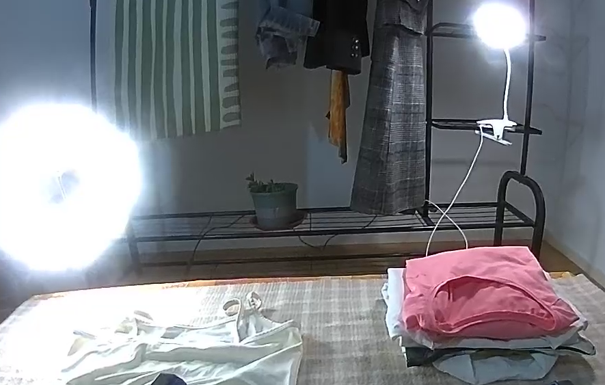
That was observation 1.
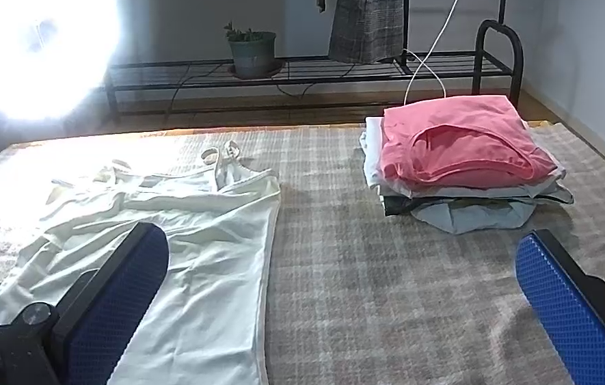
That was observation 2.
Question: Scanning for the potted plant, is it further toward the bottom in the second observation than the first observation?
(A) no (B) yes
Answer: A

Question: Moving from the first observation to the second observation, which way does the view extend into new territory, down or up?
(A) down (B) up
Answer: A

